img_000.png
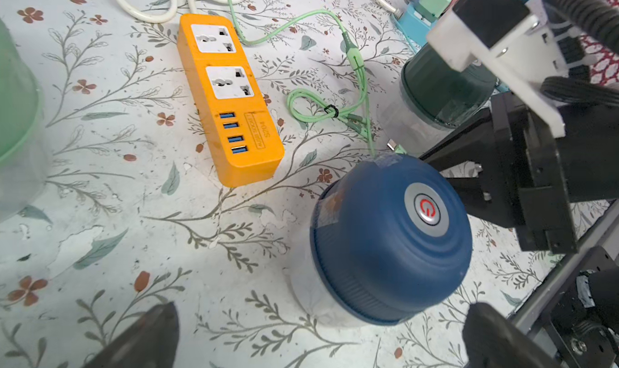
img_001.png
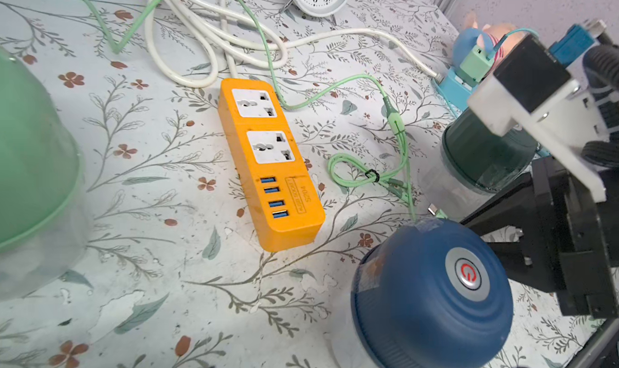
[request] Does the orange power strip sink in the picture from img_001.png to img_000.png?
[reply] No.
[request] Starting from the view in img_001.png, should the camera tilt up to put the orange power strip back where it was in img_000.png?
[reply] No.
